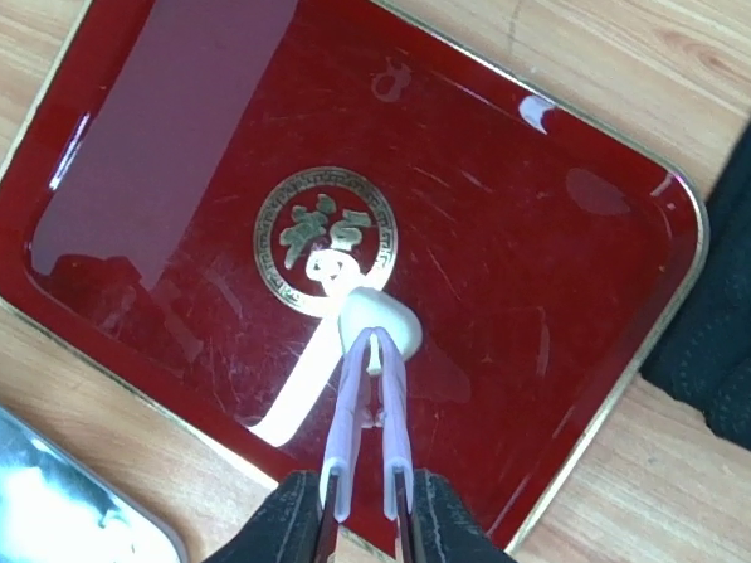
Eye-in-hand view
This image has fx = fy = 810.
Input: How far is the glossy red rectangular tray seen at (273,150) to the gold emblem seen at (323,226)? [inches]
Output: 1.4 inches
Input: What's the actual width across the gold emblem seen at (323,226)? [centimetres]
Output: 5.5 centimetres
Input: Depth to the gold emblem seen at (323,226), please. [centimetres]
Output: 30.7 centimetres
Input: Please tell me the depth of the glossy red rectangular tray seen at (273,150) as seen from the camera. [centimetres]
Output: 30.8 centimetres
